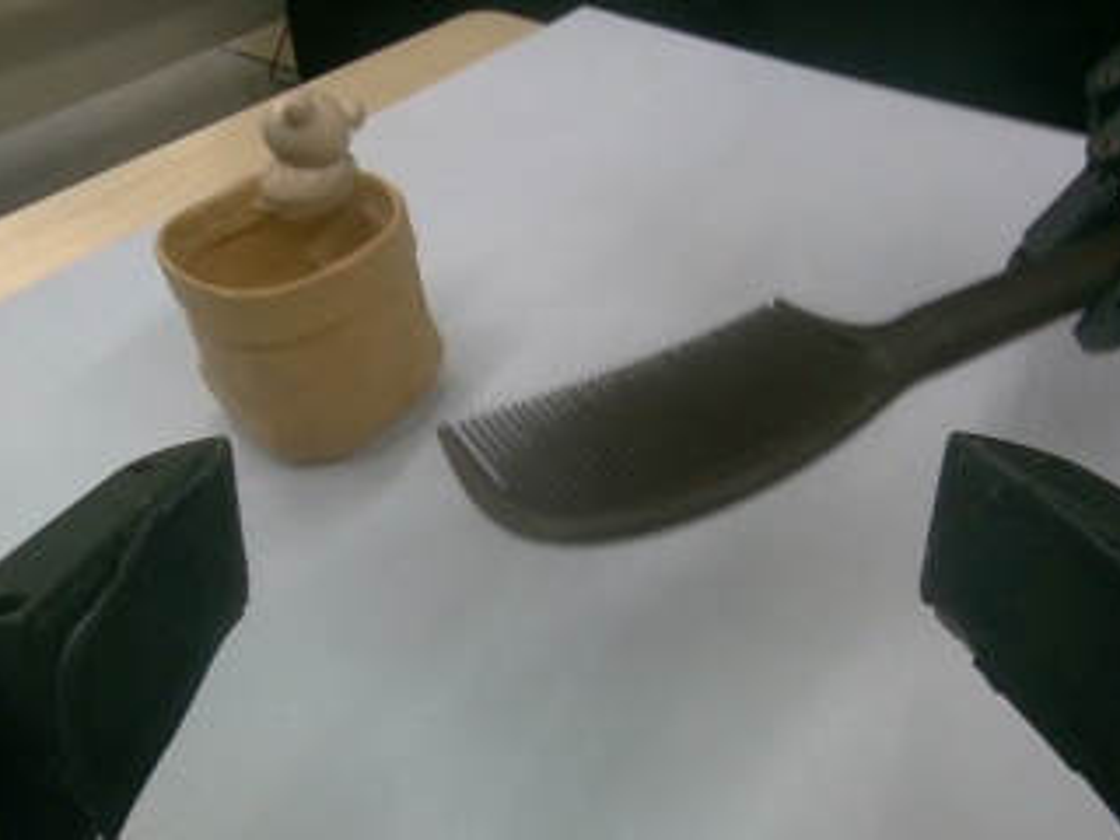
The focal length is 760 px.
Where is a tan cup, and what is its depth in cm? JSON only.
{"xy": [299, 292], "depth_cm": 21.2}
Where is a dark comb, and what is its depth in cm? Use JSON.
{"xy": [638, 446], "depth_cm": 17.0}
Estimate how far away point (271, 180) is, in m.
0.246
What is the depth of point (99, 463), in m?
0.265
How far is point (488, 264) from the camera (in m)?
0.349
